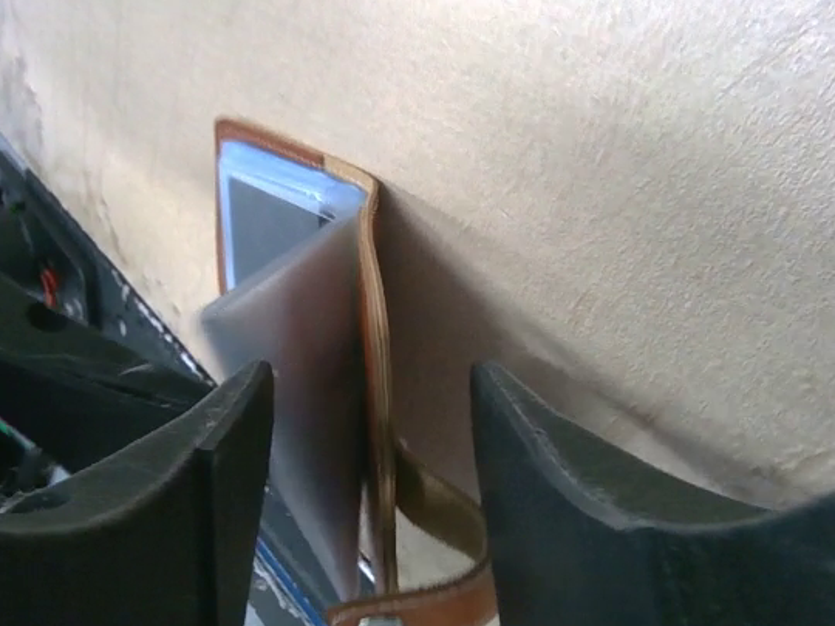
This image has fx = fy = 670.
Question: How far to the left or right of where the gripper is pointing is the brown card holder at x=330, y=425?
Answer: left: 1.0 centimeters

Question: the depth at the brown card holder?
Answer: approximately 16.6 centimeters

